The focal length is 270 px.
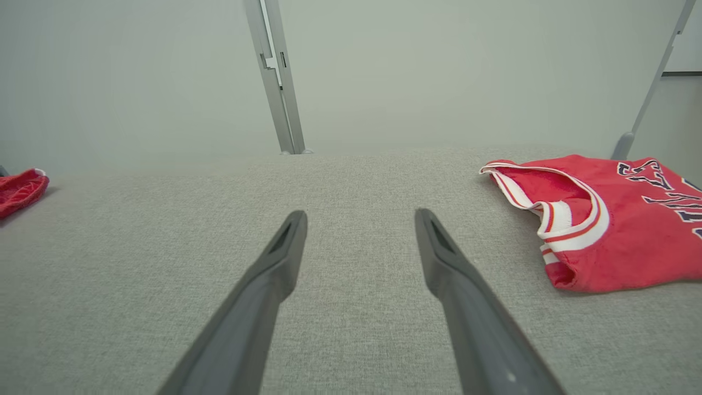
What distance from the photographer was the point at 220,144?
2.638 ft

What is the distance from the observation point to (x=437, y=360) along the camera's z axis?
0.17m

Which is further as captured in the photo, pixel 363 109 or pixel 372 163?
pixel 363 109

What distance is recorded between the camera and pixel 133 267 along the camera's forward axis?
252 millimetres

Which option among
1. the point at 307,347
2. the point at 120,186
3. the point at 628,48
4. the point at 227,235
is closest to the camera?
the point at 307,347

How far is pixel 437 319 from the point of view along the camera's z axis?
18.8cm

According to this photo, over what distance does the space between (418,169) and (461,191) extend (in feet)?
0.24

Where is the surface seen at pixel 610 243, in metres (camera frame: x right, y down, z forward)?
(0.200, 0.036, 0.200)

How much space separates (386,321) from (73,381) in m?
0.22

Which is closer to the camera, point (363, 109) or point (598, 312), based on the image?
point (598, 312)

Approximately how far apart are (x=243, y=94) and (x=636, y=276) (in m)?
0.81

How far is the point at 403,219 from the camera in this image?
0.915 feet

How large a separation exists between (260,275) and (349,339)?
0.13 m

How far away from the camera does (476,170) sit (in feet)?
1.18

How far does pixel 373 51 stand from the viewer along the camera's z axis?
65.7cm

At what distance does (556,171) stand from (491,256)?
126mm

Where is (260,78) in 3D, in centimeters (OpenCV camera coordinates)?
(-23.6, -30.9, 70.2)

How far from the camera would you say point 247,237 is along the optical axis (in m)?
0.27

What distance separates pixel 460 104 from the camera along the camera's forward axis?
715 mm

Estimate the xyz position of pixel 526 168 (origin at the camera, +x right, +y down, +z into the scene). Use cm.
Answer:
(19.4, -3.0, 29.5)

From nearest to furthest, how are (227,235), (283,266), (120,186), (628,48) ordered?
(283,266) → (227,235) → (120,186) → (628,48)

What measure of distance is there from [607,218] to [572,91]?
0.67m

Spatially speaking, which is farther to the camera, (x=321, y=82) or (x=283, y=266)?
(x=321, y=82)
